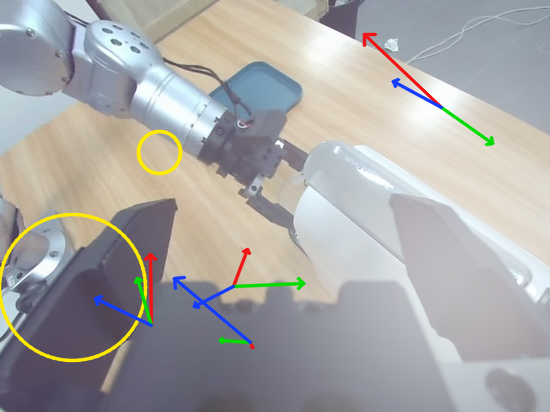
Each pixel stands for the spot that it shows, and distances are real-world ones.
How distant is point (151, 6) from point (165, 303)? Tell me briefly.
Somewhere around 112.9 cm.
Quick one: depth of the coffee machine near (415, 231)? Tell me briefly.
I'd say 10.1 cm.
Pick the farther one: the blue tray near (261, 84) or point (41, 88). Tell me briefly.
The blue tray near (261, 84) is more distant.
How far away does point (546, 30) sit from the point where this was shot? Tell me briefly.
The camera is 146.2 cm from point (546, 30).
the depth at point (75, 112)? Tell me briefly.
70.9 cm.
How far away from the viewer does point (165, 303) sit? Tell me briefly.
The camera is 5.5 cm from point (165, 303).
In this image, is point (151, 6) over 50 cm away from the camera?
Yep.
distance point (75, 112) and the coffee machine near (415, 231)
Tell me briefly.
The distance is about 84.5 cm.
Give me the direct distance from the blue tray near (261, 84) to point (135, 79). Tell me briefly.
Roughly 34.5 cm in a straight line.
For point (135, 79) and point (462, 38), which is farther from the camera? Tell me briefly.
Point (462, 38) is the more distant one.
